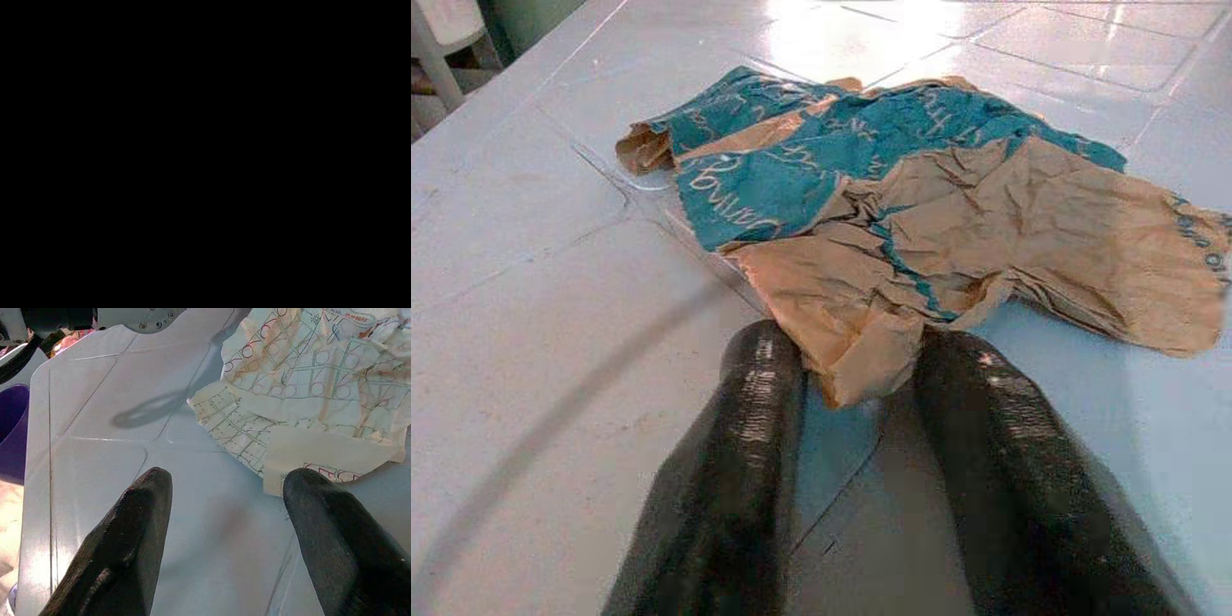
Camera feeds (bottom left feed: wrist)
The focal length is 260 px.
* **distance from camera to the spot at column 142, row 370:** 25 centimeters
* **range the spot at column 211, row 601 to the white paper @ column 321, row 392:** 12 centimeters
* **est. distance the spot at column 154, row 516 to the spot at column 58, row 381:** 31 centimeters
